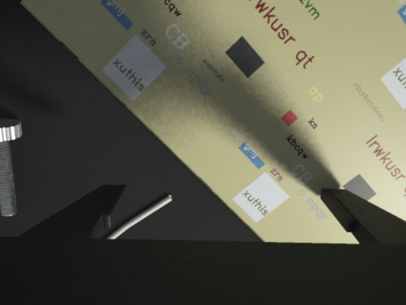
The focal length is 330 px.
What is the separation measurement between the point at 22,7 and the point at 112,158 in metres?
0.083

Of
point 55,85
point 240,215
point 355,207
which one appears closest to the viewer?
point 355,207

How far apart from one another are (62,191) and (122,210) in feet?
0.116

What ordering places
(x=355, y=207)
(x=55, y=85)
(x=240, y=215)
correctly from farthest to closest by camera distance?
(x=55, y=85), (x=240, y=215), (x=355, y=207)

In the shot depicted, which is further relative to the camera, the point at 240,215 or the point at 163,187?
the point at 163,187

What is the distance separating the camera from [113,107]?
0.552 ft

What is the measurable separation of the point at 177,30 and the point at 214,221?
0.112 metres

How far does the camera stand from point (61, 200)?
7.32 inches

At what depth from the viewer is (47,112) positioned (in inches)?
6.66

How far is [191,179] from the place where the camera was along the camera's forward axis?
0.596 feet

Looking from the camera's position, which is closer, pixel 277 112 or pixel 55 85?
pixel 277 112

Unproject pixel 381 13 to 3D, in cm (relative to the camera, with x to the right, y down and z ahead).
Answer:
(6.3, -4.9, 11.6)

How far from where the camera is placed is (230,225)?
0.627 feet

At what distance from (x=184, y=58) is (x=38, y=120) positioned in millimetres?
95

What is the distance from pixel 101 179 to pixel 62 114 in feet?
0.132

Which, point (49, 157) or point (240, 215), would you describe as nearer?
point (240, 215)

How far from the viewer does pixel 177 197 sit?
0.607 ft

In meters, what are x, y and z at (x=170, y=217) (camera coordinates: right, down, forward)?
(-0.019, 0.038, 0.189)

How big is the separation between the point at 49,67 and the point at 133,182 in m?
0.073

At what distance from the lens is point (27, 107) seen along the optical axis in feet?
0.552

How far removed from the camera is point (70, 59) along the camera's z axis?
0.526ft

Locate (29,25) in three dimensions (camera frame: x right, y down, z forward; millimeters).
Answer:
(-83, -61, 155)

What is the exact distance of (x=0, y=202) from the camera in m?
0.172
